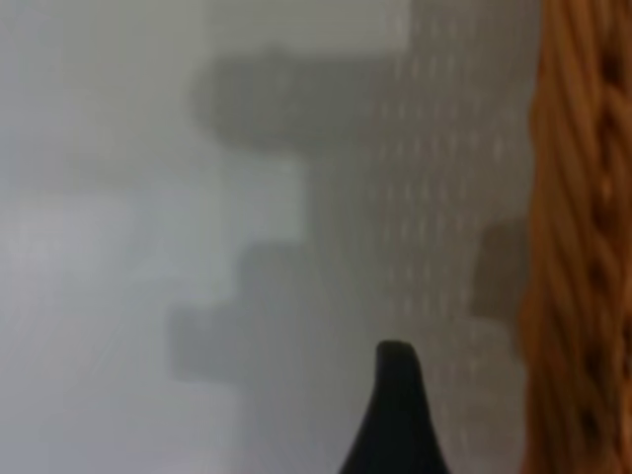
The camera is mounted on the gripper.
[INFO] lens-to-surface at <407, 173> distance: 193 millimeters
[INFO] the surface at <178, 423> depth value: 207 millimeters
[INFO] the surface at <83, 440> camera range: 208 millimeters
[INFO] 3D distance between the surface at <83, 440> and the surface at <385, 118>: 148 millimeters
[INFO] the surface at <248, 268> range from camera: 200 millimeters
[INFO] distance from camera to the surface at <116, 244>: 199 millimeters
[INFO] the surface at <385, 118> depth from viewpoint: 191 millimeters
